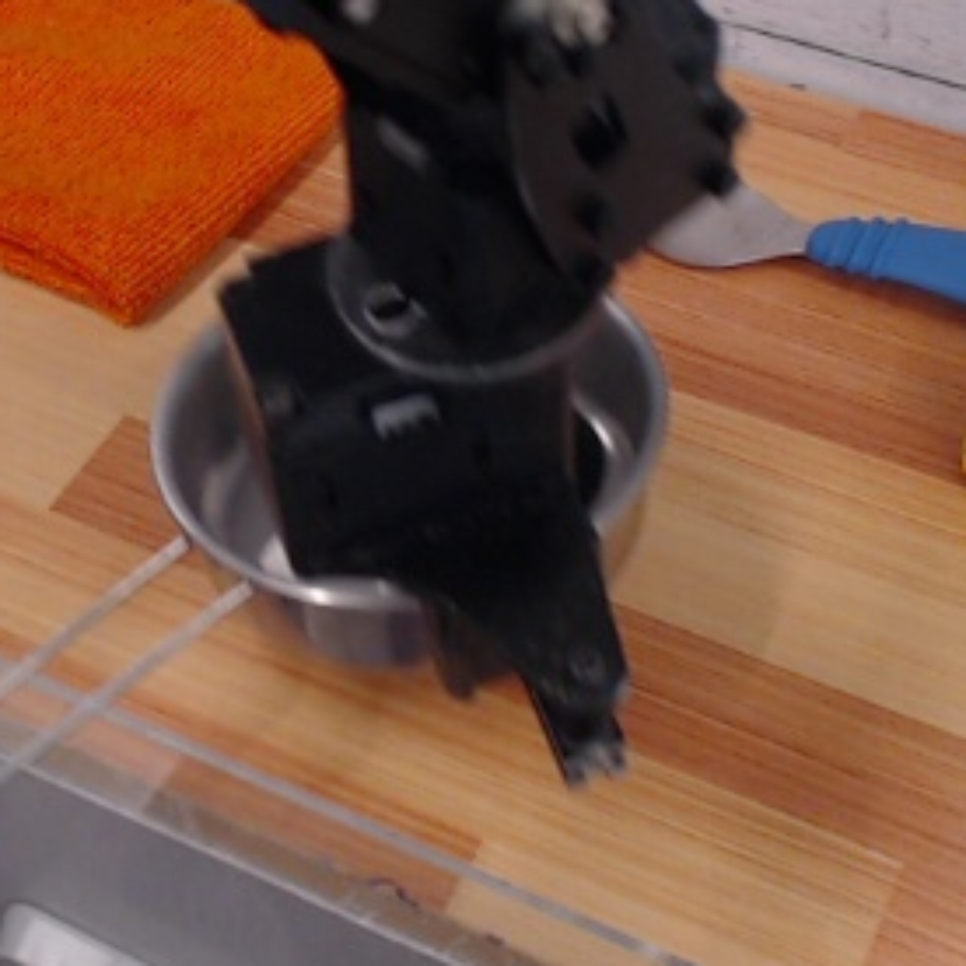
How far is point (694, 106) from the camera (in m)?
0.277
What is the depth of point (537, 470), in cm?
33.0
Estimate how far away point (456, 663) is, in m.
0.357
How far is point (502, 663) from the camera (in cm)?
38.1
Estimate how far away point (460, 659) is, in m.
0.355
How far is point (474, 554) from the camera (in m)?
0.329
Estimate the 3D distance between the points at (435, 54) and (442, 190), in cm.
4.6
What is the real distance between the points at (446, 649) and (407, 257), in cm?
8.6
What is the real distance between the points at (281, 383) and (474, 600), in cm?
5.1
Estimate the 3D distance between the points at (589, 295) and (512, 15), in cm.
6.2
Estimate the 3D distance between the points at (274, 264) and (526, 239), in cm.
4.4
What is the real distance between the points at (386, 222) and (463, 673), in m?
0.100
